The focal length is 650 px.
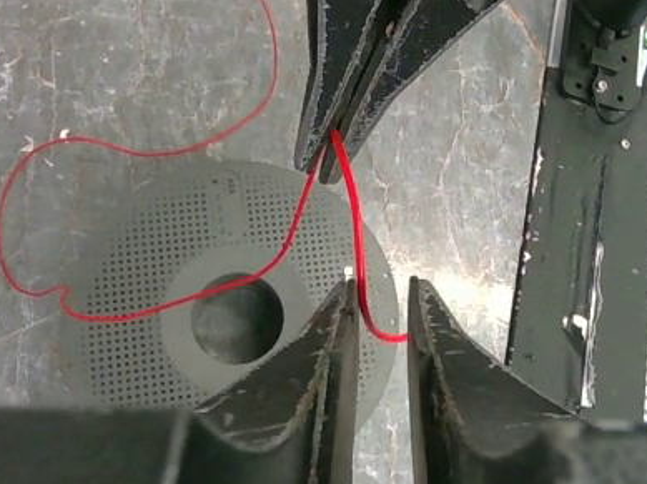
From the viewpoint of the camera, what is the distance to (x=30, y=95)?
48.3 cm

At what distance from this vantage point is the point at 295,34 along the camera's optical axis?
1.711 ft

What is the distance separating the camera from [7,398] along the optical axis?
43.9cm

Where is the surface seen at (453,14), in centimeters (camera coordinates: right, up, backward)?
(2.7, 4.7, -13.0)

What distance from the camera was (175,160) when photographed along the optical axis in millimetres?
486

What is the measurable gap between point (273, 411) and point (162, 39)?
0.475 meters

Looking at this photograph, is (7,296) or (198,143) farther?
(198,143)

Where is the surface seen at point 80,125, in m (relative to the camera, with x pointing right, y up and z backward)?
(-0.173, 0.084, -0.483)

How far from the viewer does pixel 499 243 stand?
50.6cm

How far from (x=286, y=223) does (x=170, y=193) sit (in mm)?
74

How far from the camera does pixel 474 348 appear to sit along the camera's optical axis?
0.335 ft

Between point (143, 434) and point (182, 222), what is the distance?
38.4cm

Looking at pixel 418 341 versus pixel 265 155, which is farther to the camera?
pixel 265 155

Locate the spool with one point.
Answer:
(163, 260)

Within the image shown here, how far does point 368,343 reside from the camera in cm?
40.8

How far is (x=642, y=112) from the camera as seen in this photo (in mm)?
547

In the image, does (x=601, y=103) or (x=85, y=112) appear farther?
(x=601, y=103)

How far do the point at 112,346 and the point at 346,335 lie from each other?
303 millimetres
